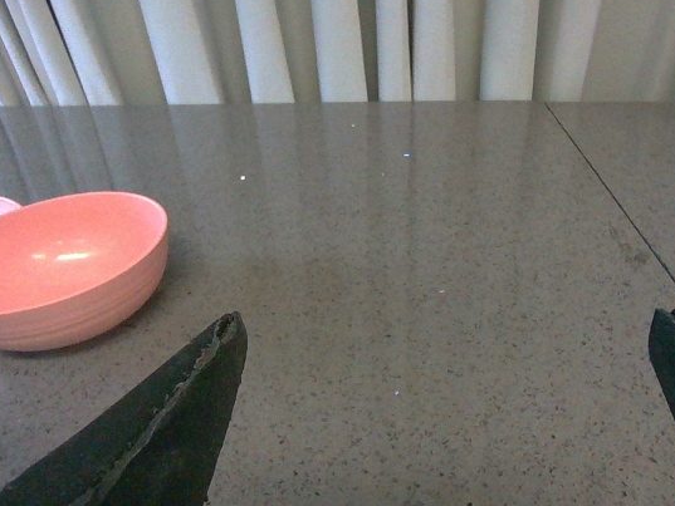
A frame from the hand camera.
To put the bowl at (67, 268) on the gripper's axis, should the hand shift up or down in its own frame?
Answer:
down
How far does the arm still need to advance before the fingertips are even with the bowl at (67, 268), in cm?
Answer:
about 20.4 cm
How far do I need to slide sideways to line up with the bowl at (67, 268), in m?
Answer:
left by 0.237 m
